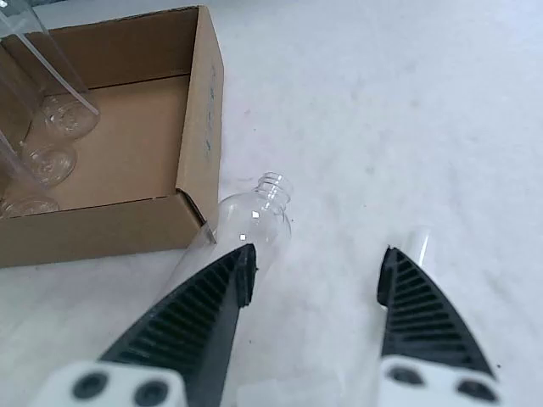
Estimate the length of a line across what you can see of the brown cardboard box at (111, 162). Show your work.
Actual size ≈ 14.9 cm
Edges: (111, 20), (111, 254)
Apparent size = 254 - 20 = 234 px
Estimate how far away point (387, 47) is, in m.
0.28
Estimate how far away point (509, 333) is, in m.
0.17
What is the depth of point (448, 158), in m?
0.23
